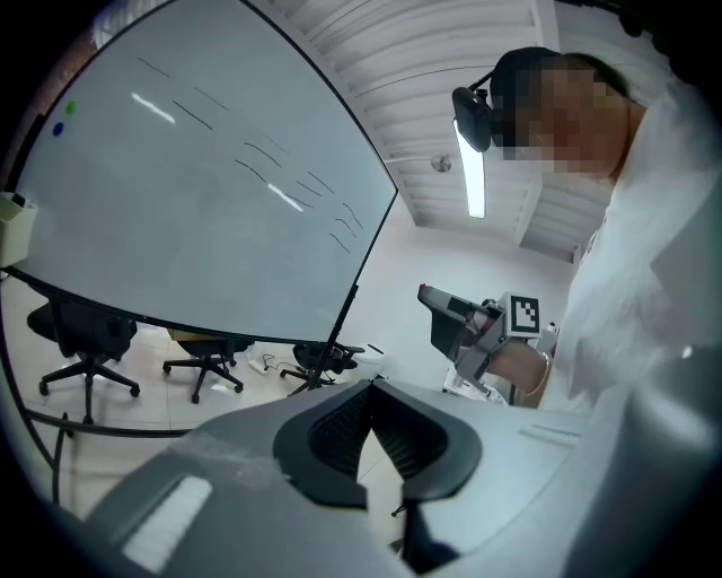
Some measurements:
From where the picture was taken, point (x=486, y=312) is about 22 centimetres away.
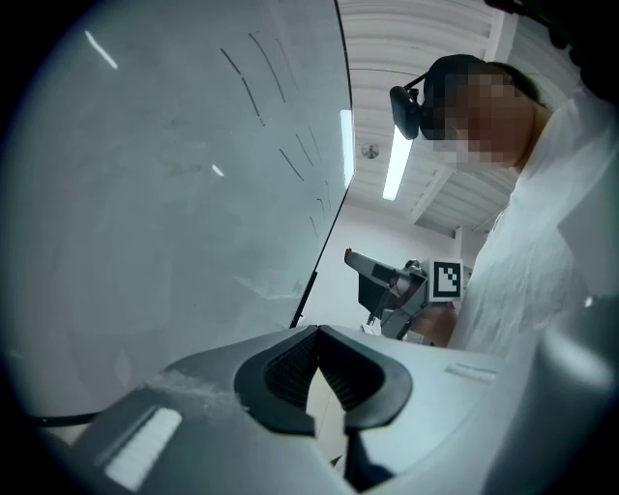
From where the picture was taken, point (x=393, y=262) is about 231 centimetres away.
